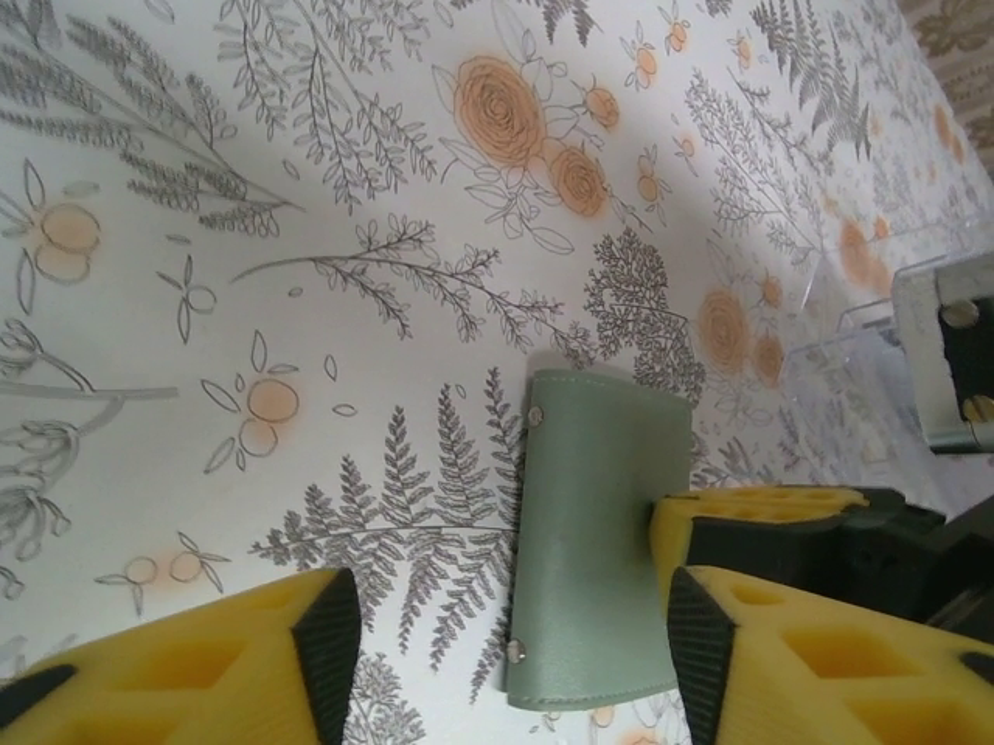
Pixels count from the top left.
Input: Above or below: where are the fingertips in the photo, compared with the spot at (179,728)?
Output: In the photo, the fingertips are above the spot at (179,728).
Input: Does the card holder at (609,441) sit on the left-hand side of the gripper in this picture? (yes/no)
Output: no
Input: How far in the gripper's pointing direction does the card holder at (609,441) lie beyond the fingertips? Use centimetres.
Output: Ignoring sideways offset, the card holder at (609,441) is ahead of the fingertips along the gripper's pointing direction by 10.6 cm.
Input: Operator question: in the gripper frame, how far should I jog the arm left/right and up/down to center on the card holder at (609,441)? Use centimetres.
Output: To line the gripper up with the card holder at (609,441) in its own frame, it should move 3.4 cm to the right and 3.9 cm down.
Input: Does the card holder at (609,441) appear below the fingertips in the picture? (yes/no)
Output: No.
